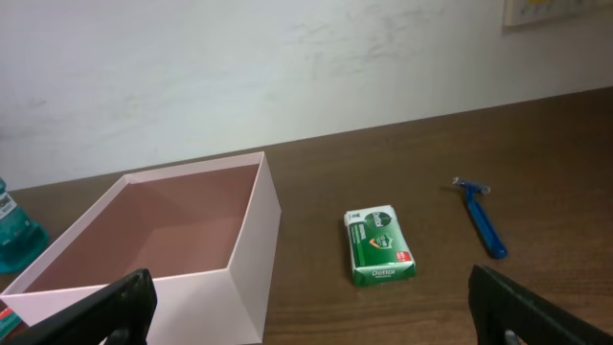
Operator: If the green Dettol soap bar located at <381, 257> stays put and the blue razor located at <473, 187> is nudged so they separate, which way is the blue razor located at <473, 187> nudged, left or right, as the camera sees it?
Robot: right
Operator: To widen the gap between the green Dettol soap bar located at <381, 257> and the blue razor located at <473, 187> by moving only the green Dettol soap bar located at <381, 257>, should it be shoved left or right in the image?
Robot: left
